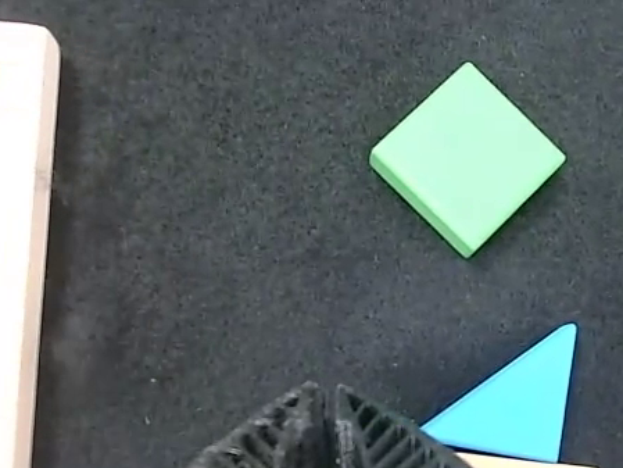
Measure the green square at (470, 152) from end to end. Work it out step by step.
Physical size ≈ 3.7 cm
Endpoints: (415, 208), (516, 107)
Size in the image = sqrt((516 - 415)^2 + (208 - 107)^2) = 143 px
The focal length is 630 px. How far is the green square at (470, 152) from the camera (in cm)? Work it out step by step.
Distance = focal length * physical size / size in the image = 630 * 3.7 / 143 = 16.3 cm
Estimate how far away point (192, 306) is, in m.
0.152
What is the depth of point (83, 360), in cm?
14.7
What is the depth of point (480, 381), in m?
0.158
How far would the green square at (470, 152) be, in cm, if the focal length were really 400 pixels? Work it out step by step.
Distance = focal length * physical size / size in the image = 400 * 3.7 / 143 = 10.3 cm
